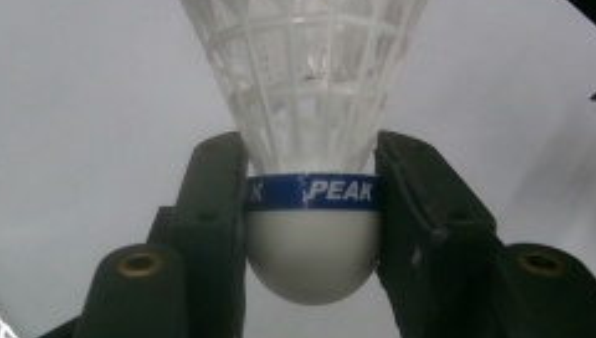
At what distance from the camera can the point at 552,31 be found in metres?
0.489

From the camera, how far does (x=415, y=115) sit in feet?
1.355

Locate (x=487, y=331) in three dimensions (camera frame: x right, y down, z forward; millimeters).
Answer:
(26, 23, 78)

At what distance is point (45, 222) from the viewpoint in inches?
11.90

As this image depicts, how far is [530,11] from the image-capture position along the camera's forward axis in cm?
48.9

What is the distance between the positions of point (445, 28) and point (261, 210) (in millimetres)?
404

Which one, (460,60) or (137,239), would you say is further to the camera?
(460,60)

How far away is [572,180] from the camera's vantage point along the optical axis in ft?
1.433

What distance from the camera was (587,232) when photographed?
16.72 inches

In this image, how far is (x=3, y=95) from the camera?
0.318 metres

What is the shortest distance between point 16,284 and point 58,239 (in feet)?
0.105

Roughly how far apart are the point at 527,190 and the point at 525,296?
381 millimetres

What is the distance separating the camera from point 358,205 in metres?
0.090

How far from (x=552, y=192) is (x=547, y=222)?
0.086 ft

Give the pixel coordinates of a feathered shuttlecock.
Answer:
(309,6)

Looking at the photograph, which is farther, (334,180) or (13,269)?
(13,269)

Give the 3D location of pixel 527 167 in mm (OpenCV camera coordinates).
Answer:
(176, -1, 428)

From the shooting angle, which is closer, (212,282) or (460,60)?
(212,282)
